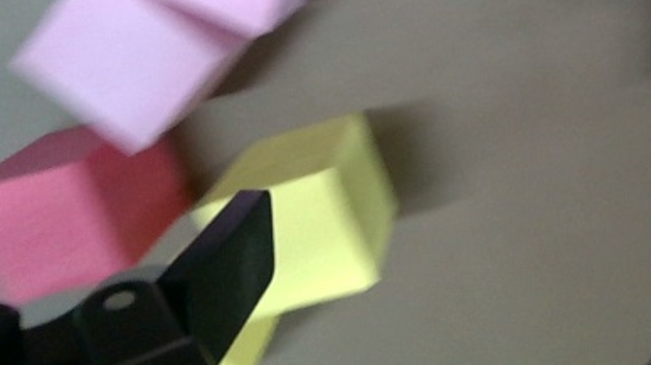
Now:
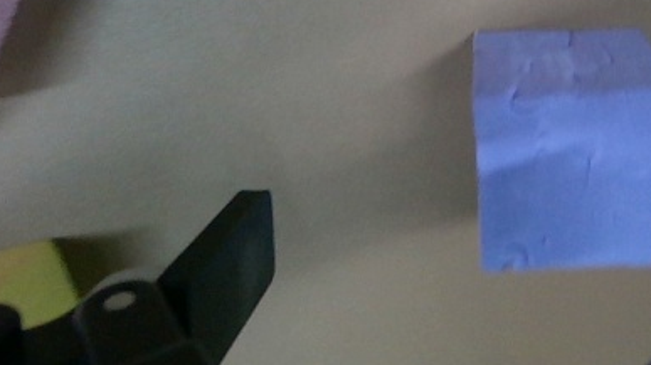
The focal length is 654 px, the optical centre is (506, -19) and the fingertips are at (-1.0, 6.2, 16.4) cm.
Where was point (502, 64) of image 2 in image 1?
out of view
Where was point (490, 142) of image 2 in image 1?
out of view
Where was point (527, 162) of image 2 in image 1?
out of view
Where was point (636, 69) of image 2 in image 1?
out of view
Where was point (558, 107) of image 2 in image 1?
out of view
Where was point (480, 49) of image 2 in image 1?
out of view
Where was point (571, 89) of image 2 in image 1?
out of view
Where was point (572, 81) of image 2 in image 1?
out of view
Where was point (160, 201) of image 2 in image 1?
[445, 76]
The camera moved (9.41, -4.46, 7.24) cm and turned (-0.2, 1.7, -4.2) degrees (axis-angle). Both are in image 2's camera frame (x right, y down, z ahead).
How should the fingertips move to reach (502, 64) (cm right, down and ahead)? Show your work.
Match in image 1: out of view, so can't triangulate
Estimated depth ≈ 21.3 cm
Right of the camera = (x - centre x) * depth / focal length = (502 - 506) * 21.3 / 654 = -0.1 cm
Down from the camera = (y - centre y) * depth / focal length = (64 - (-19)) * 21.3 / 654 = 2.7 cm
Offset = (right, down, depth) - fingertips = (-0.1, 2.7, 21.3) - (-1.0, 6.2, 16.4) = (0.9, -3.5, 4.9) cm
Between the fingers? no
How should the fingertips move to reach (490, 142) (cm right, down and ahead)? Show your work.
Match in image 1: out of view, so can't triangulate
Estimated depth ≈ 19.1 cm
Right of the camera = (x - centre x) * depth / focal length = (490 - 506) * 19.1 / 654 = -0.5 cm
Down from the camera = (y - centre y) * depth / focal length = (142 - (-19)) * 19.1 / 654 = 4.7 cm
Offset = (right, down, depth) - fingertips = (-0.5, 4.7, 19.1) - (-1.0, 6.2, 16.4) = (0.5, -1.5, 2.7) cm
Between the fingers? no
